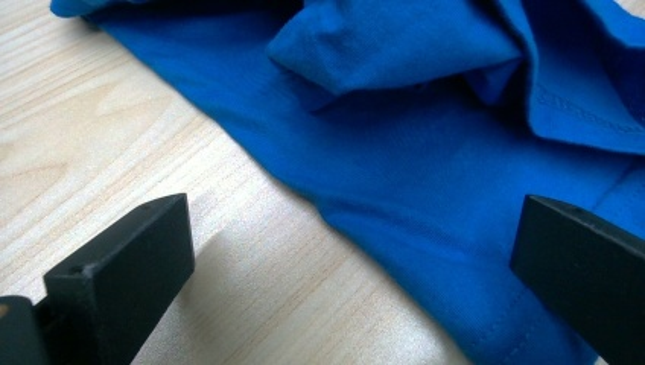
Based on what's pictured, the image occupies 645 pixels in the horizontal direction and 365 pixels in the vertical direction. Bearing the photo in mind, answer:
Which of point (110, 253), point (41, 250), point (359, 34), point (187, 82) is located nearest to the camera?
point (110, 253)

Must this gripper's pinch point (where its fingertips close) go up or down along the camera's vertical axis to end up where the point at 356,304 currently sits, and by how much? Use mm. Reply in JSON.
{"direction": "down", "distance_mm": 26}

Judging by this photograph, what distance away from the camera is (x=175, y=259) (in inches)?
2.88

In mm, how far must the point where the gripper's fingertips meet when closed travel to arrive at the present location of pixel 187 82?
76

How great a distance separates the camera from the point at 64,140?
11.5 centimetres

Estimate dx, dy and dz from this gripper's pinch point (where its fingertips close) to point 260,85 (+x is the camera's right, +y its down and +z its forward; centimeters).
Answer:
(-3.1, -4.1, 0.2)

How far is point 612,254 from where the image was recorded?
2.42 inches

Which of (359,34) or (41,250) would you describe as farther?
(41,250)

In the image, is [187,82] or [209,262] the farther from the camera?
[187,82]

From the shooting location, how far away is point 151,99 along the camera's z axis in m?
0.124

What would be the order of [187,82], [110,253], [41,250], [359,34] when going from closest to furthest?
1. [110,253]
2. [359,34]
3. [41,250]
4. [187,82]

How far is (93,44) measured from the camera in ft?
0.449

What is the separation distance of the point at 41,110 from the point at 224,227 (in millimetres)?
87

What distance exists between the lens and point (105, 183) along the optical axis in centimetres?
10.7

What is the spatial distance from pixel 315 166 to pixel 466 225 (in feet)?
0.150

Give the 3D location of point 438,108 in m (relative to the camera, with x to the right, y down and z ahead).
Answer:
(0.038, -0.024, 0.108)

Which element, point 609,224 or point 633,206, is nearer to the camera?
point 609,224

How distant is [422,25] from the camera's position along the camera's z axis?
76mm

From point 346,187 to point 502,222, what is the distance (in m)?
0.044

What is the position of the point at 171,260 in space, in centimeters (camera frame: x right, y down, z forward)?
(-3.3, 1.7, 7.1)

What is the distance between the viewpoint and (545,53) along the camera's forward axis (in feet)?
0.357

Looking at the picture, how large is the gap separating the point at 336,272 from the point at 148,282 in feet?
0.164

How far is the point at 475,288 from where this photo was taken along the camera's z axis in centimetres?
8.3

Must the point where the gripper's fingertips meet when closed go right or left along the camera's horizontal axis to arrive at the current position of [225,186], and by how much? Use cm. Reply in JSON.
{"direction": "left", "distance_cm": 4.1}

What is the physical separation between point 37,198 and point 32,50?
72mm

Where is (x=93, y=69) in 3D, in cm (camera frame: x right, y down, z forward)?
(-9.1, -4.5, 13.0)

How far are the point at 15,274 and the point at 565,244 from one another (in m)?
0.143
